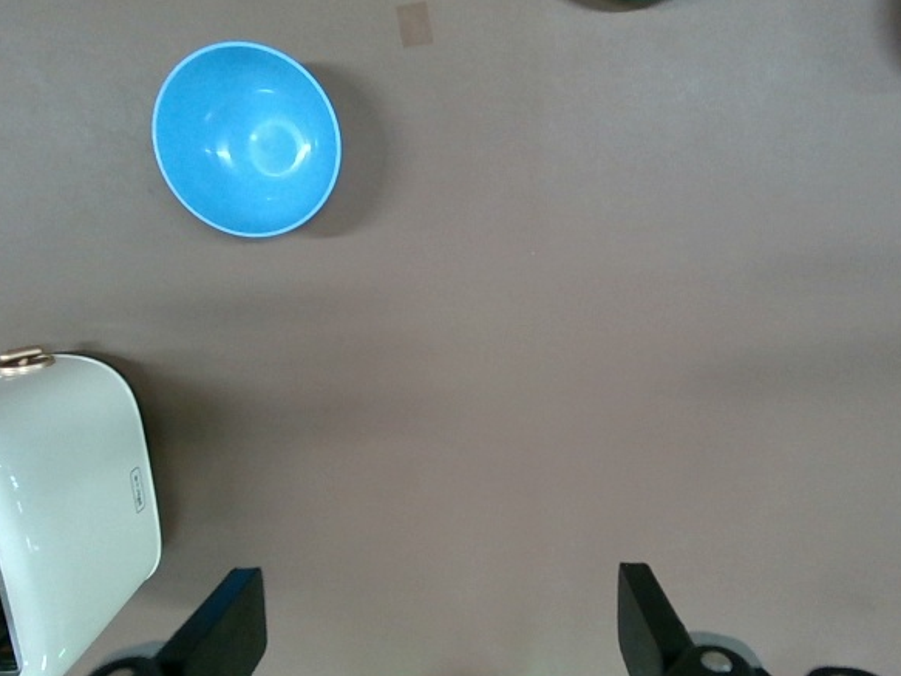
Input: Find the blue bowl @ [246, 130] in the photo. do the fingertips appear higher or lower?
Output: In the photo, the fingertips appear lower than the blue bowl @ [246, 130].
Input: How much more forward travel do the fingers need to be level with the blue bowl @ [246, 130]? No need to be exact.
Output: The blue bowl @ [246, 130]: 0.33 meters.
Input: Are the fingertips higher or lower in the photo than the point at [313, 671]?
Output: The fingertips are higher in the photo.
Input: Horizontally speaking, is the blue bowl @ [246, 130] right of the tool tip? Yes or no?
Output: no
